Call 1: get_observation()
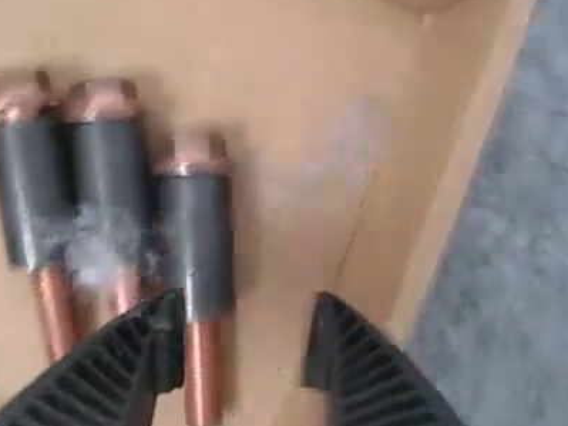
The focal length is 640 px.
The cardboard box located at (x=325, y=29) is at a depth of 17 cm.
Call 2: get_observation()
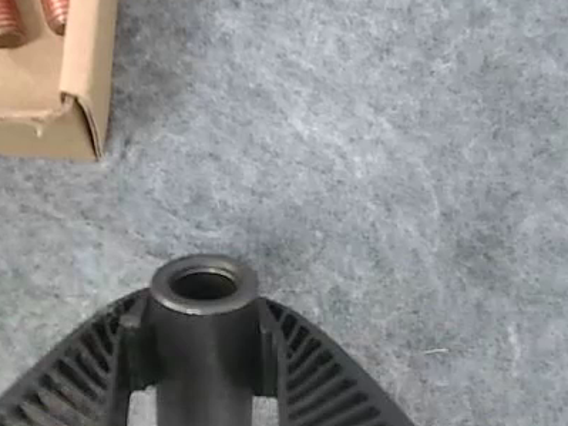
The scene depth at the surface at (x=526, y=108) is 18 cm.
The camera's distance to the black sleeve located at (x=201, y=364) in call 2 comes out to 11 cm.
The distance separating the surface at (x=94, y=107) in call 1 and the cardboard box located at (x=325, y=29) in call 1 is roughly 7 cm.
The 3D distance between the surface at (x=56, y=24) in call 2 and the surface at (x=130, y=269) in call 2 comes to 6 cm.
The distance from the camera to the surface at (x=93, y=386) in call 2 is 10 cm.
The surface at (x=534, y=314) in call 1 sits 18 cm from the camera.
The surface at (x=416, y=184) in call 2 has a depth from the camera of 17 cm.
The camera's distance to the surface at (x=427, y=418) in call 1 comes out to 9 cm.
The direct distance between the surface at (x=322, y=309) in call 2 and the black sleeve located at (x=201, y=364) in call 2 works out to 5 cm.
